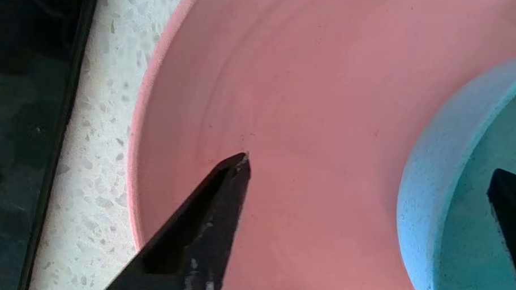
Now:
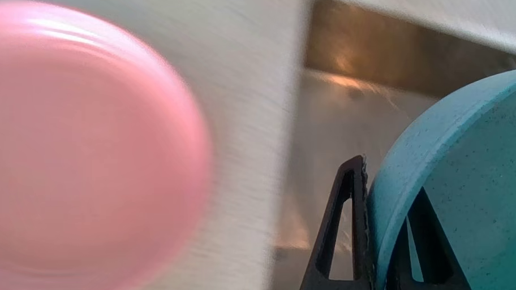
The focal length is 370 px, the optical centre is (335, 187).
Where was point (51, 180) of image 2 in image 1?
[382, 170]
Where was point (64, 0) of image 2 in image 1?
out of view
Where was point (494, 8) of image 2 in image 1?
out of view
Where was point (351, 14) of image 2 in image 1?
out of view
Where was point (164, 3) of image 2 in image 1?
out of view
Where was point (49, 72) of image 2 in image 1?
out of view
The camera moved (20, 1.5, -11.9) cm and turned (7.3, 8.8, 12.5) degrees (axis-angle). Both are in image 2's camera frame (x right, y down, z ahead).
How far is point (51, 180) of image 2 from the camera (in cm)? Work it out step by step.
Match in image 1: (382, 170)
Lens distortion: small
Corrected for the turn = (382, 170) rotated by (-7.3, -8.8, -12.5) degrees = (326, 213)
Shift in x = 326 − 51 = 275 px
Pixels from centre = 326 − 335 = -9 px
Depth = (focal length × move right − pixels from centre × move ahead) / shift = (370 × 20 − (-9) × (-11.9)) / 275 = (7400 − 107.1) / 275 = 7292.9 / 275 = 26.5 cm
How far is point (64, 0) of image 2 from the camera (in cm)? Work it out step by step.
Match in image 1: out of view, so can't triangulate
Depth ≈ 26.7 cm
